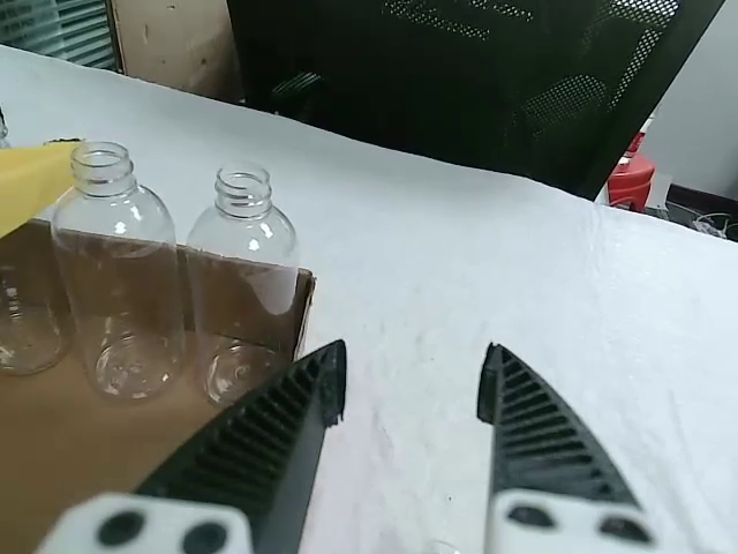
From the lens, the box wall at (306, 302) is about 226 millimetres away.
From the camera's viewpoint, the farther of the point at (375, 165) and the point at (408, 141) is the point at (408, 141).
The distance from the camera to the point at (110, 354) is 232 millimetres.
From the lens, the point at (133, 129) is about 410 millimetres away.
Behind the point at (435, 89), at a greater camera distance, sits the point at (680, 148), by 1279 millimetres.
